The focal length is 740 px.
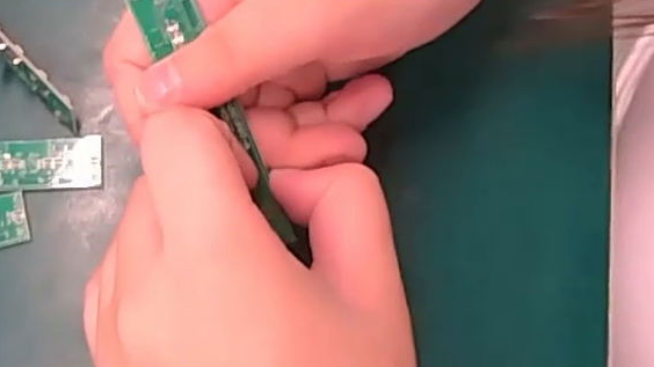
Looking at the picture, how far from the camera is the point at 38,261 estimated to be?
23.5 centimetres

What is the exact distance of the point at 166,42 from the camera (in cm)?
19.5

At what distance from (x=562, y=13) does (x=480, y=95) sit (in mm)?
36

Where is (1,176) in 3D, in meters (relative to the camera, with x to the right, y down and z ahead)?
(-0.110, -0.003, 0.236)

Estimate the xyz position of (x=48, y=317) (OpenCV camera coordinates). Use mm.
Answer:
(-92, 44, 233)

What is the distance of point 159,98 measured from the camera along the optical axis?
19.0 cm

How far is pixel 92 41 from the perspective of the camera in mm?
255

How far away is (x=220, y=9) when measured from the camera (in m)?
0.193

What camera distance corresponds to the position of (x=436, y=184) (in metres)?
0.260

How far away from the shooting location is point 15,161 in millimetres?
238

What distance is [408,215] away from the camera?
0.845 feet

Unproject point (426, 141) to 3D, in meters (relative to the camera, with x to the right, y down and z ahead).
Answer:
(0.032, -0.014, 0.259)

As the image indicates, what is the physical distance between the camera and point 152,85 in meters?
0.190
